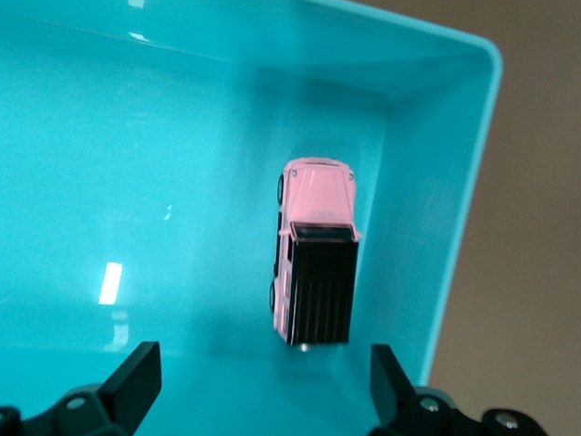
Can you tell me which is farther away, the spot at (514,289) or the spot at (433,27)? Use a full sentence.

Comparing how far the spot at (514,289) and the spot at (433,27) are from the camera, the farther is the spot at (514,289).

Can you tell me which is farther away, the spot at (441,70) or the bin floor near (133,183)? Use a full sentence.

Comparing how far the spot at (441,70) and the bin floor near (133,183) are from the camera, the farther is the bin floor near (133,183).

Say how far the bin floor near (133,183) is from the jeep near (314,252). Answer in centimetres. Use a full sentence.

The straight-line distance between the bin floor near (133,183) and the jeep near (314,252) is 13.6 cm.

depth of the jeep near (314,252)
Answer in centimetres. Use a full sentence.

By my estimate, the jeep near (314,252) is 23.5 cm from the camera.

Which one is more distant from the lens: the spot at (410,227) or the spot at (450,381)? Use a full sentence.

Of the two, the spot at (410,227) and the spot at (450,381), the farther is the spot at (450,381).

